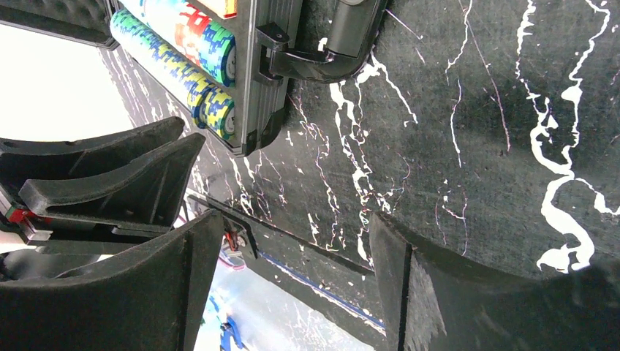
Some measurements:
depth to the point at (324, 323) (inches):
18
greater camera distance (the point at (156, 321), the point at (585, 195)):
point at (585, 195)
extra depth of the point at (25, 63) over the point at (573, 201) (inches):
15
